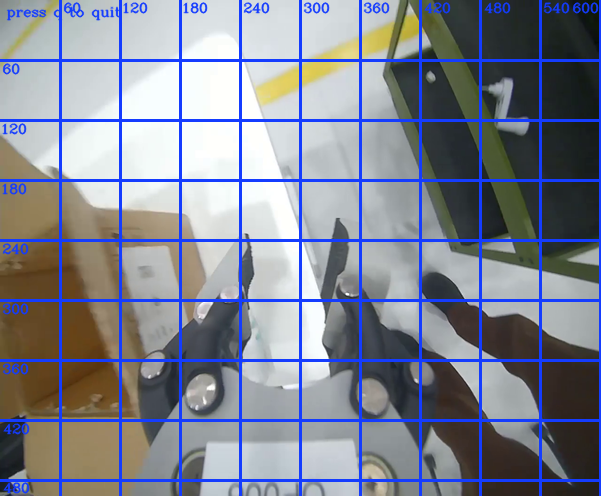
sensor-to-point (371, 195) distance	89 cm
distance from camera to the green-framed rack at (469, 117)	42 cm
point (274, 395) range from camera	6 cm
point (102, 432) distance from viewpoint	24 cm
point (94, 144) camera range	42 cm
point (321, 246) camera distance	94 cm
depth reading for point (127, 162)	40 cm
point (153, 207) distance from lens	40 cm
